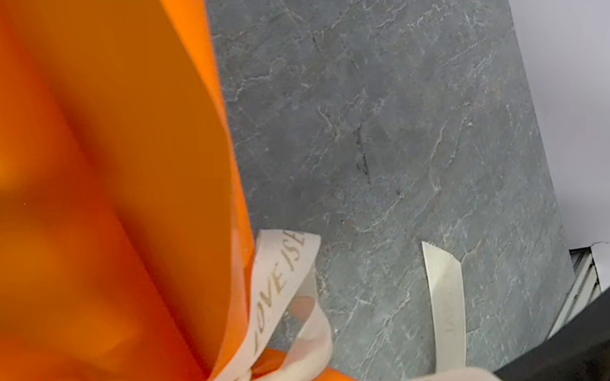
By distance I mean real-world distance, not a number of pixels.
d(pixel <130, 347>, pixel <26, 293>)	2.9 centimetres
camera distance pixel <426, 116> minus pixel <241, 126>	12.5 centimetres
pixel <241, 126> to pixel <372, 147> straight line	10.2 centimetres
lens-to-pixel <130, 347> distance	16.1 centimetres
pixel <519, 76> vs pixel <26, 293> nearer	pixel <26, 293>
